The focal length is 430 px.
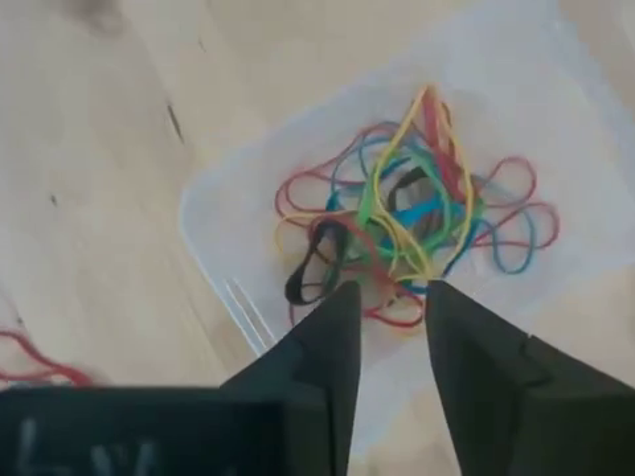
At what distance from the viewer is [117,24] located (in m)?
0.27

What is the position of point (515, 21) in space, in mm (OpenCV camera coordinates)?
(128, -140, 268)

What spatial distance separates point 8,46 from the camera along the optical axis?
0.27m

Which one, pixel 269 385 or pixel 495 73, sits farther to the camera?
pixel 495 73

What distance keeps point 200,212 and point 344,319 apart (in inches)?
7.81

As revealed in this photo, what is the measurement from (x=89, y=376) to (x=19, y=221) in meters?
0.10

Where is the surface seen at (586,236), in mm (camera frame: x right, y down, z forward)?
(171, -1, 260)

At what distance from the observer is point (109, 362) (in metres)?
0.26

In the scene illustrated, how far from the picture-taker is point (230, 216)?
0.869 feet

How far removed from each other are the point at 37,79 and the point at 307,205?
18.2cm

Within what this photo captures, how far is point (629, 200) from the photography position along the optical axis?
0.26 metres

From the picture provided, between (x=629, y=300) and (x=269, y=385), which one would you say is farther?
(x=629, y=300)

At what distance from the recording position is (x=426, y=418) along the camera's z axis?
0.842 feet

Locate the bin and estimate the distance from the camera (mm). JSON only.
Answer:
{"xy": [584, 159], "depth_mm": 262}

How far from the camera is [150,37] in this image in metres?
0.27

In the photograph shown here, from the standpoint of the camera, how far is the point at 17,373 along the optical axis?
0.862ft
